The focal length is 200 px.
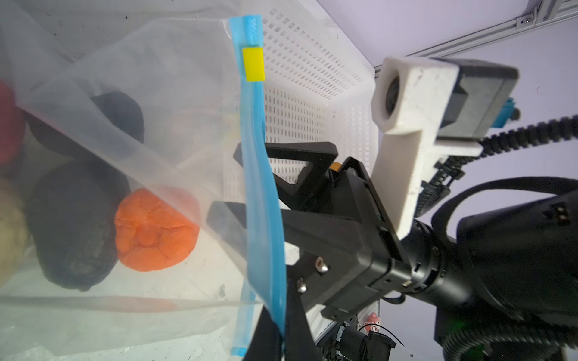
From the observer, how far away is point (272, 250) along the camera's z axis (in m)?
0.078

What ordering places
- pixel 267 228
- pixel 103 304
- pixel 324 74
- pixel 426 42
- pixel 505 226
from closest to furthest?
pixel 267 228
pixel 505 226
pixel 103 304
pixel 324 74
pixel 426 42

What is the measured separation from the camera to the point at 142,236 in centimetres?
15.0

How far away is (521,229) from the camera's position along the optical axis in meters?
0.113

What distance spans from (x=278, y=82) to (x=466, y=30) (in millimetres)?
605

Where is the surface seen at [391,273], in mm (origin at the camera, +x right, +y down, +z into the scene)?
(52, 43, 97)

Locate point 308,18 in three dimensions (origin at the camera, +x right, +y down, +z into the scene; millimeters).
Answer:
(30, -184, 251)

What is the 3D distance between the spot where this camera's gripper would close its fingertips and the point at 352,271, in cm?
3.5

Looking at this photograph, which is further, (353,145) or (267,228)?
(353,145)

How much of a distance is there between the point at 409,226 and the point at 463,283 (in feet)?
0.238

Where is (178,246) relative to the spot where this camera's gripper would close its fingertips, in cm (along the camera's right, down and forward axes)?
(-7.8, -0.2, 5.9)

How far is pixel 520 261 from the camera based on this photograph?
0.112 meters

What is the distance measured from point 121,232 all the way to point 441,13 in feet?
2.496

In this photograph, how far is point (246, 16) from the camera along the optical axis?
9.3 cm

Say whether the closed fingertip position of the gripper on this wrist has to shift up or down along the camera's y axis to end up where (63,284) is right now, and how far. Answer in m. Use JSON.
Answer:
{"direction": "down", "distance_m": 0.030}

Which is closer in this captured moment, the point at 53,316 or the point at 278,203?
the point at 278,203

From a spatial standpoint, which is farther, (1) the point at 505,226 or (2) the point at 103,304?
(2) the point at 103,304

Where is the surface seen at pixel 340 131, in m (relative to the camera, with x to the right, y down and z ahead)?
(0.130, -0.101, 0.471)

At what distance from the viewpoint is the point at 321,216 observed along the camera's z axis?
0.347 feet

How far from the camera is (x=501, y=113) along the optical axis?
9.6 cm

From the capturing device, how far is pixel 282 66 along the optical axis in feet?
1.050

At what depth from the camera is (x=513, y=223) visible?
0.117m

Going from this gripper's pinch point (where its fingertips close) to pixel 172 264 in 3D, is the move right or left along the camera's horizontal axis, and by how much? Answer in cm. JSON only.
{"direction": "left", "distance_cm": 8.4}

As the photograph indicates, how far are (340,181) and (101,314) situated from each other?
0.242 meters

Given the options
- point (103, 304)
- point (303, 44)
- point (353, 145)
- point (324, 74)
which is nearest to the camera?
point (103, 304)

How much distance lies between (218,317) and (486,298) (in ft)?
0.914

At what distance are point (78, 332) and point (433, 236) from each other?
305 mm
